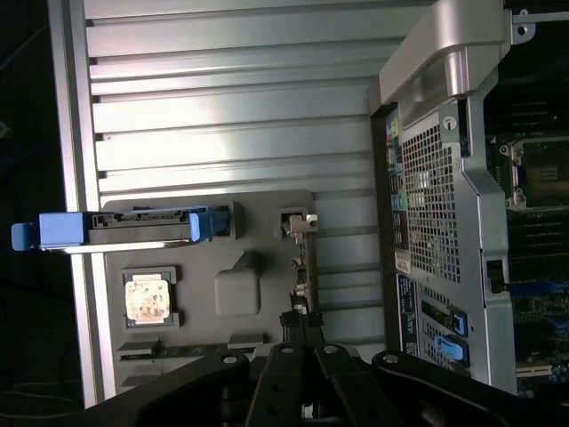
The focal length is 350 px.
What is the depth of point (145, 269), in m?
0.352
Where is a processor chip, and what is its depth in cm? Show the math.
Position in the image: (147, 293)
Endpoints: (146, 275), (148, 324)
Apparent span = sqrt((148 - 146)^2 + (324 - 275)^2) = 49 px
Actual span ≈ 4.9 cm
Depth = focal length * actual span / apparent span = 350 * 4.9 / 49 = 35.0 cm
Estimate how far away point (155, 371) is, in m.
0.364
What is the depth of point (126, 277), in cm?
35.1
